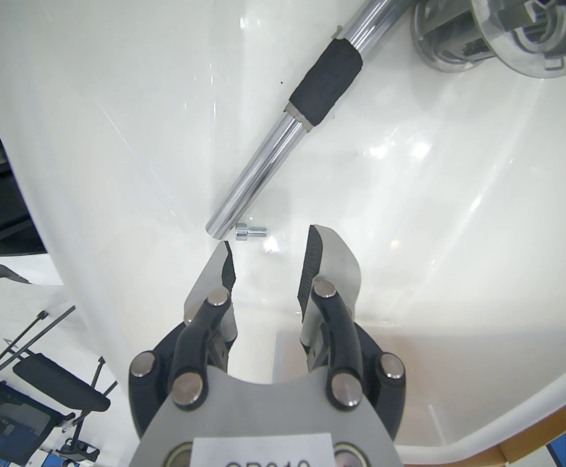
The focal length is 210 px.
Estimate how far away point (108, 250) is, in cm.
18.5
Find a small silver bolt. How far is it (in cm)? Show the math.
Pixel: (242, 231)
Edge pixels: (235, 231), (266, 231)
Size in the image = 266 - 235 = 31 px
Real size ≈ 2.3 cm
Depth = focal length · real size / size in the image = 210 · 2.3 / 31 = 15.6 cm
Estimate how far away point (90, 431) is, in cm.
195.5
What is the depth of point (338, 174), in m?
0.135
